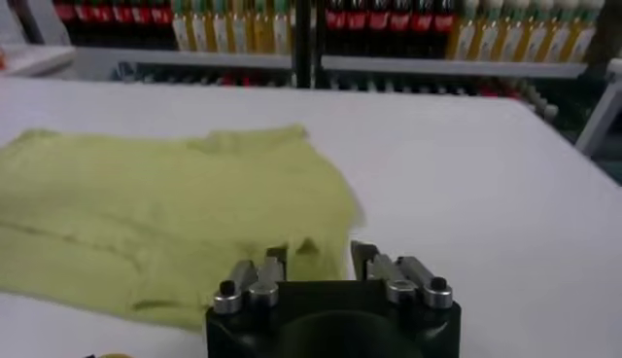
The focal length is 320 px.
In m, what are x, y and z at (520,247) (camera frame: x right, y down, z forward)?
(0.224, 0.070, 0.348)

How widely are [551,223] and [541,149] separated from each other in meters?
0.189

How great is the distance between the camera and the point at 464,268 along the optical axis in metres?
0.324

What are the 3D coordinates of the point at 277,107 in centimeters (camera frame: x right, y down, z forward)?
(-7.1, -14.5, 62.2)

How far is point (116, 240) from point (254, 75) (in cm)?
109.7

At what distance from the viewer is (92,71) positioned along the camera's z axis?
1.386m

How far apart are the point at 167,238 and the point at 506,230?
381 millimetres

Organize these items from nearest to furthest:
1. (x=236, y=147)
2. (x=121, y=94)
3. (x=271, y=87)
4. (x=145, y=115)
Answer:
(x=236, y=147) < (x=145, y=115) < (x=121, y=94) < (x=271, y=87)

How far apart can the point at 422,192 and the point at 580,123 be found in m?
1.073

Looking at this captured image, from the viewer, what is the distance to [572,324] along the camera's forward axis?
0.278 metres

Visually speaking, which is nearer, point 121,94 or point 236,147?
point 236,147

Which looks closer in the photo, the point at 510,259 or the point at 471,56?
the point at 510,259

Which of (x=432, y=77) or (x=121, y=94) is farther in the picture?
(x=432, y=77)

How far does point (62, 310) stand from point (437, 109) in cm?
63.2

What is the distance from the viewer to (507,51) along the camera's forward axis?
1.065 meters

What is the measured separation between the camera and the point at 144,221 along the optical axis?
1.209 ft

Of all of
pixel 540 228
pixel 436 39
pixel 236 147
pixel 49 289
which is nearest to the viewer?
pixel 49 289

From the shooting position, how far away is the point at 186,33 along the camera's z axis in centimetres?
113.6

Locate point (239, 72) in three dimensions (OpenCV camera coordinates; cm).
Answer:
(-30.6, -45.0, 131.5)

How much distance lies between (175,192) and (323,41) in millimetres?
877

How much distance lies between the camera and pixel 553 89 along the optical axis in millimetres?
1234

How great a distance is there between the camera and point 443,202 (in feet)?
1.334

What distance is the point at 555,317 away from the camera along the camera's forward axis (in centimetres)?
28.3
